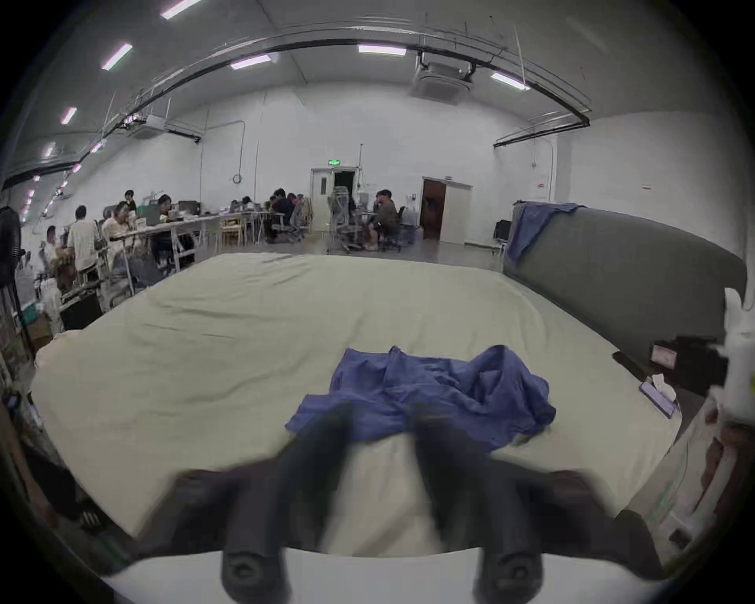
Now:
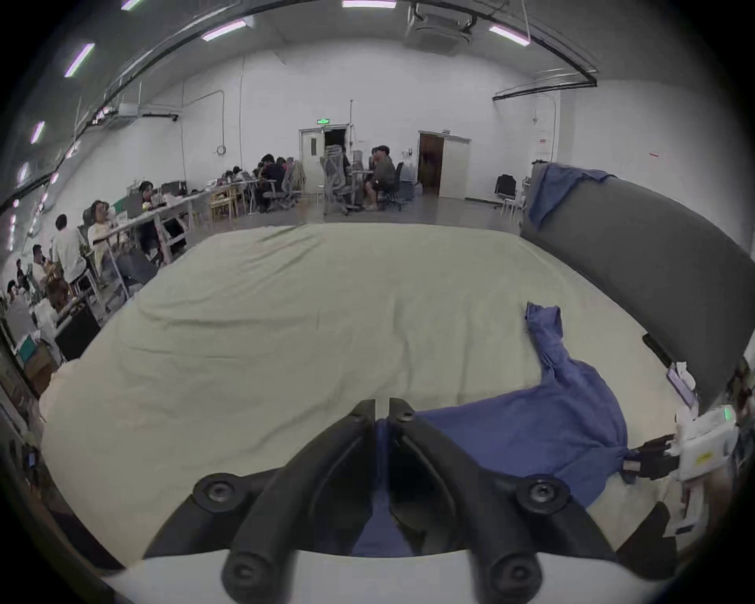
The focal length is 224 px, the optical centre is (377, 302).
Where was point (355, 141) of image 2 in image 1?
[363, 184]
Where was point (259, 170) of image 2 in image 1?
[270, 203]
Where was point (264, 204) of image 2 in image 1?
[272, 236]
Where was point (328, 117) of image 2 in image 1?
[338, 159]
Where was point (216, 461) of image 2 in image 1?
[191, 399]
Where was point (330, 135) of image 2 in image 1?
[340, 176]
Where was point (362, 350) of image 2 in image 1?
[324, 341]
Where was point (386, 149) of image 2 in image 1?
[388, 193]
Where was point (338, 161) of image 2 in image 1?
[344, 201]
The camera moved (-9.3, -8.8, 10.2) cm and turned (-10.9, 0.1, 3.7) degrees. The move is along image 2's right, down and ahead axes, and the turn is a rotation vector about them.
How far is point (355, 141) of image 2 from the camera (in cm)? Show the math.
Same point in image 1: (363, 184)
Lens distortion: too large to triangulate
Estimated depth ~ 546.0 cm
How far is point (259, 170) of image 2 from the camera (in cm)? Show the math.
Same point in image 1: (270, 203)
Lens distortion: too large to triangulate
Estimated depth ~ 378.8 cm
